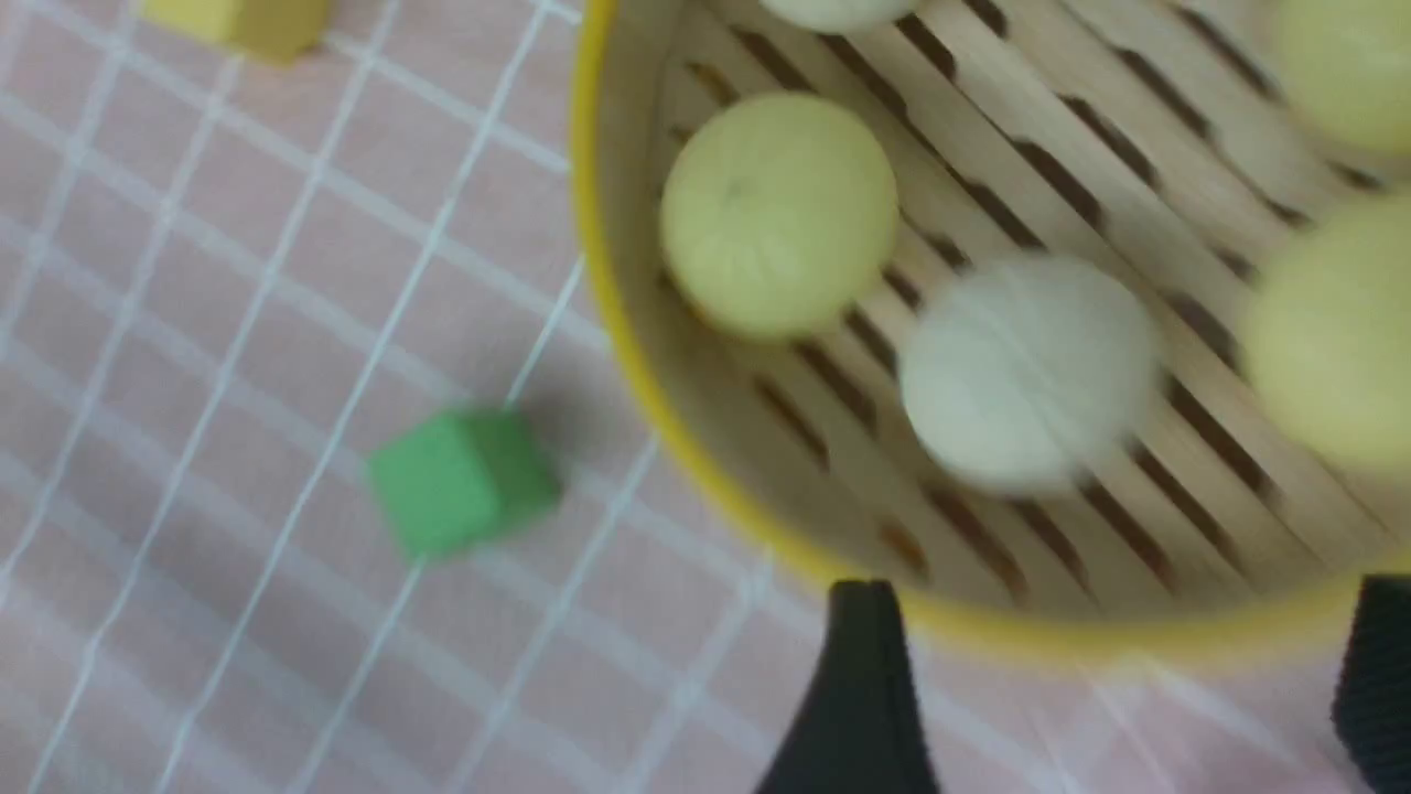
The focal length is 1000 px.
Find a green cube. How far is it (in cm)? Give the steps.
Pixel: (463, 481)
Endpoints: (387, 516), (535, 442)
Size in the image = sqrt((535 - 387)^2 + (516 - 442)^2) = 165 px
Real size ≈ 4.7 cm
Distance = focal length * real size / size in the image = 1000 * 4.7 / 165 = 28.5 cm
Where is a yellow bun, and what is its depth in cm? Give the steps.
Pixel: (1329, 312)
Endpoints: (1327, 221), (1327, 457)
Size in the image = 457 - 221 = 236 px
Real size ≈ 4.4 cm
Distance = focal length * real size / size in the image = 1000 * 4.4 / 236 = 18.6 cm
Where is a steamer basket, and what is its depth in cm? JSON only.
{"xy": [1080, 122], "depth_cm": 22.3}
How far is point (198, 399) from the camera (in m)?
0.337
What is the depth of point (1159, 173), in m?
0.219
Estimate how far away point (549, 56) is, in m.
0.290
